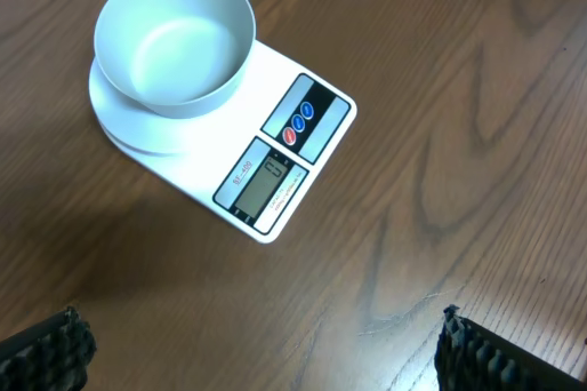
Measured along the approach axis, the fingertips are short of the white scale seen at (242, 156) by 0.23m.
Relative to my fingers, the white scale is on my left.
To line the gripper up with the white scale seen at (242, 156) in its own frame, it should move 0.02m to the left and 0.03m down.
